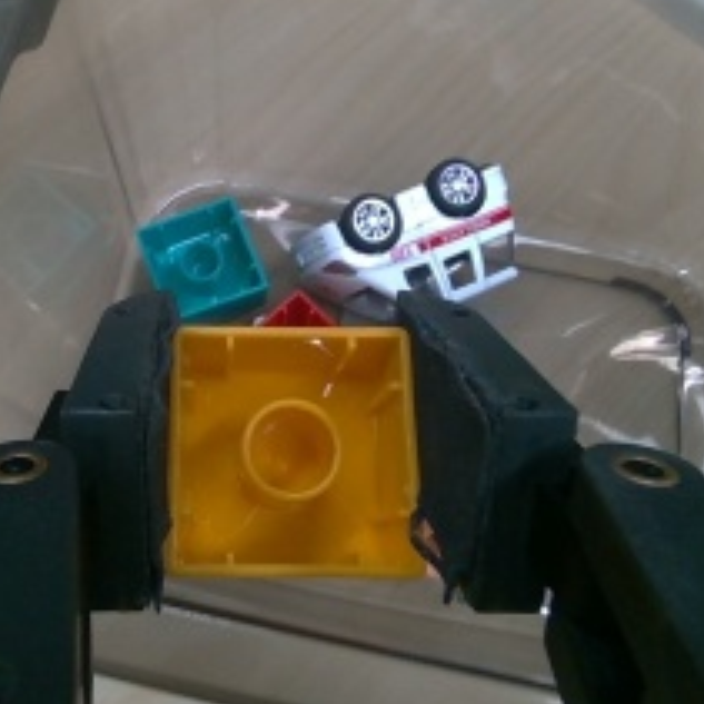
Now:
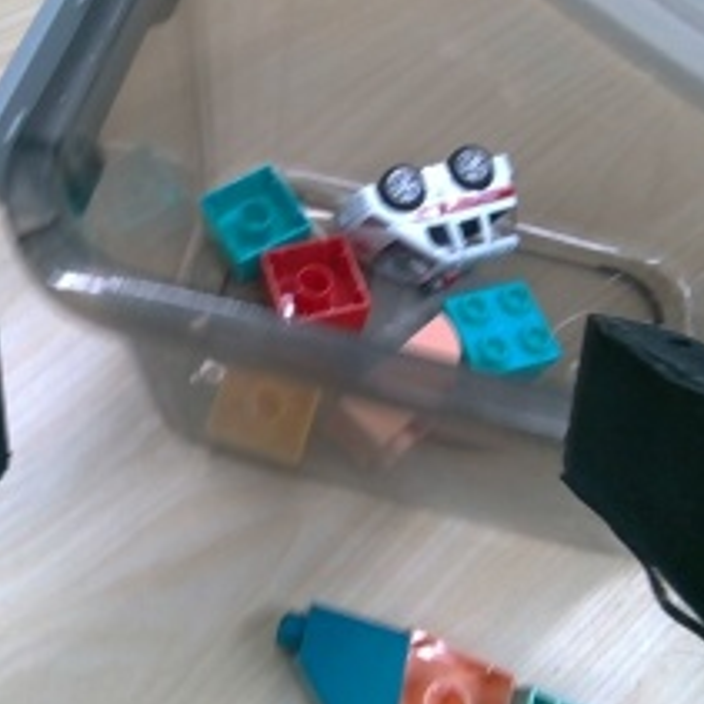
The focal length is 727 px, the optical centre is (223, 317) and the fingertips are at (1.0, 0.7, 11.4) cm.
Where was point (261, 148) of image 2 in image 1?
[200, 152]
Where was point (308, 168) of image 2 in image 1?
[260, 173]
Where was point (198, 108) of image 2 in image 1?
[104, 110]
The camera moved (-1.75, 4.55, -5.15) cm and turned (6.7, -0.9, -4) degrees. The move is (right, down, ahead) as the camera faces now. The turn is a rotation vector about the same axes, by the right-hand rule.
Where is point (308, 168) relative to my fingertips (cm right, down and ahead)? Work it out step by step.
Same point in image 1: (260, 173)
Lens distortion: small
With the camera's turn undone = (260, 173) rotated by (-6.7, 0.9, 4) degrees = (278, 263)
Parallax in y = 263 - 168 = 95 px
Pixels from centre = 263 - 317 = -54 px
Depth = (focal length · move down - pixels from centre · move ahead) / parallax = (727 · 4.55 - (-54) · (-5.15)) / 95 = (3307.85 - 278.1) / 95 = 3029.75 / 95 = 31.9 cm
Right of the camera = (x - centre x) · depth / focal length = (308 - 223) · 31.9 / 727 = 3.7 cm
Down from the camera = (y - centre y) · depth / focal length = (168 - 317) · 31.9 / 727 = -6.5 cm
Offset = (right, down, depth) - fingertips = (3.7, -6.5, 31.9) - (1.0, 0.7, 11.4) = (2.7, -7.2, 20.5) cm
Between the fingers? no
